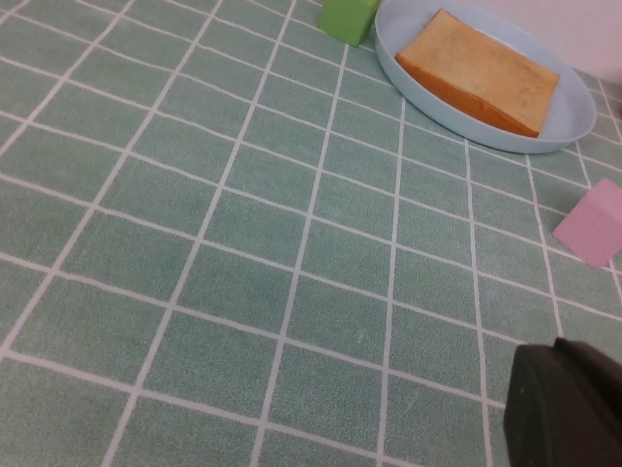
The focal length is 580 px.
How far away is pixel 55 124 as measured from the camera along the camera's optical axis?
295 mm

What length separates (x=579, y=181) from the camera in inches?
16.40

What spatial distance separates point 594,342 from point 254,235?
0.621 ft

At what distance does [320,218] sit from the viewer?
0.308 meters

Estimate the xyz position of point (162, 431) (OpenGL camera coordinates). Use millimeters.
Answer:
(-53, -70, -210)

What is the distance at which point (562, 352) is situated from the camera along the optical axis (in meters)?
0.108

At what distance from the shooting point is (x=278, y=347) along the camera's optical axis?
24.8cm

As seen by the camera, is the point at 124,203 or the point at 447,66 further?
the point at 447,66

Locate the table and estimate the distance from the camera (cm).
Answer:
[167, 227], 27.3 cm

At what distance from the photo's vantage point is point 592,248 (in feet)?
1.143

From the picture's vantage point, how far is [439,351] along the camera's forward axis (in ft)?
0.894

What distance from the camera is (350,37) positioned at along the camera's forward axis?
0.443m

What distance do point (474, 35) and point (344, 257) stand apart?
27.9 cm

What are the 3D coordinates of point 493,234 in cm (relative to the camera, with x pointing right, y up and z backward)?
(10.8, -0.1, -34.5)

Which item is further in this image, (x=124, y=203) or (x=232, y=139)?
(x=232, y=139)

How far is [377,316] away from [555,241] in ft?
0.495

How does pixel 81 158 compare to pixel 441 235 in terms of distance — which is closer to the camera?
pixel 81 158

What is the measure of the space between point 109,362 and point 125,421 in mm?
24
